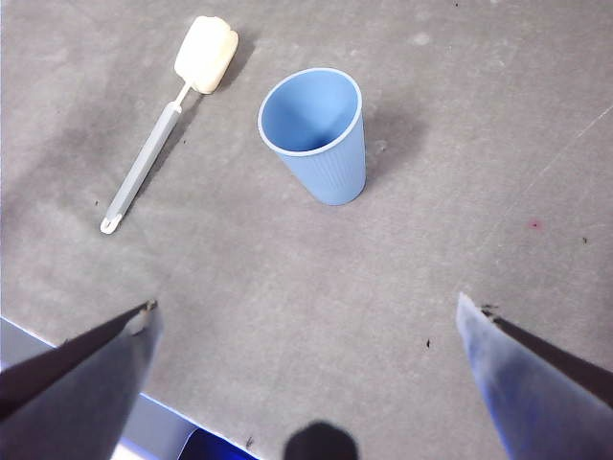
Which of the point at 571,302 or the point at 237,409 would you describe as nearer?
the point at 571,302

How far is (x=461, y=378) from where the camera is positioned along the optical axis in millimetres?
326

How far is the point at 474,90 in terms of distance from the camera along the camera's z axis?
1.391 feet

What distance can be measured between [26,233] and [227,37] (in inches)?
12.61

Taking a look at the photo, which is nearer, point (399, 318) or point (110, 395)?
point (110, 395)

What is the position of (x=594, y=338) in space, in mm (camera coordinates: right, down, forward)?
(203, 80, 314)

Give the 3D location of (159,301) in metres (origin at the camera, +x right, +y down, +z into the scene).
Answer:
(-0.149, 0.070, 0.418)

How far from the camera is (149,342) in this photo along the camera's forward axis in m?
0.120

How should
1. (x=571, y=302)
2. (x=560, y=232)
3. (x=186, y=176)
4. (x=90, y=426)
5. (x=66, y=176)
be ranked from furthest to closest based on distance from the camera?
(x=66, y=176) → (x=186, y=176) → (x=560, y=232) → (x=571, y=302) → (x=90, y=426)

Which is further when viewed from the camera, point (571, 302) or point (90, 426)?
point (571, 302)

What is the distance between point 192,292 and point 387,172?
0.220m

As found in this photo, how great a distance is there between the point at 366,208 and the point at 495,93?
0.550 feet

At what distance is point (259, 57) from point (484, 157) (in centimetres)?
29.0

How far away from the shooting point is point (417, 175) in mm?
403

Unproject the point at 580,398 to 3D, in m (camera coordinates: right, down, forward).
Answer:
(0.052, 0.033, 0.084)

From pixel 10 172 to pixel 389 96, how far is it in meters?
0.476

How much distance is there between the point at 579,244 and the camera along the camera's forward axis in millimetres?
342

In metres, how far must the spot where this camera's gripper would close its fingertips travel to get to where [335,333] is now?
0.239

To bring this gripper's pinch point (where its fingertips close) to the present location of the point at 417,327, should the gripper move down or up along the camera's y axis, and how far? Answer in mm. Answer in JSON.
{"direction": "down", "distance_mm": 54}

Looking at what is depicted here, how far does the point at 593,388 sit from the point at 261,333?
0.317 m

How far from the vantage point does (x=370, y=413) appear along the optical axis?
332mm

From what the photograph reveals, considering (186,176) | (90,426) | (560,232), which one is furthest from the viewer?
(186,176)

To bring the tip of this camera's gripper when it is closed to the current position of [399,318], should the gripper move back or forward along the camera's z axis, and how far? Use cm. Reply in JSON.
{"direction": "forward", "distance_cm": 22.1}

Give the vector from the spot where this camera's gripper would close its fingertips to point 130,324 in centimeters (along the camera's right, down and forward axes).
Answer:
(-4.6, -0.2, -2.5)

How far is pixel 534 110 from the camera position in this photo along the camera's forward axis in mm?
398

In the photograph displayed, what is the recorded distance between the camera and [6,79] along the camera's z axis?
2.070 feet

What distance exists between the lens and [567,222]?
13.83 inches
